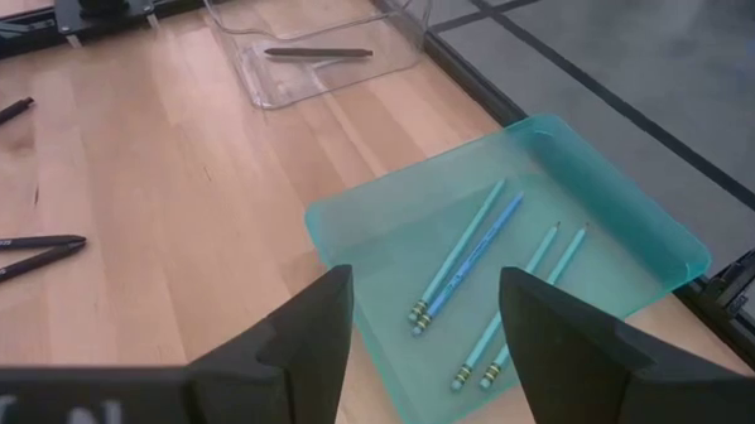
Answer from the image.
1. Check which is nearer my gripper tips — the teal tray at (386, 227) or the light blue stick at (421, 307). Format: JSON
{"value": "light blue stick"}
2. lateral offset of the blue pencil at (465, 269) from the gripper fingers? Give it in centimeters. Format: JSON Use signs: + is right.
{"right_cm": 6.1}
3. How far to go forward till I'm level with the blue pencil at (465, 269)? Give it in centimeters. Format: JSON
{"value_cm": 22.4}
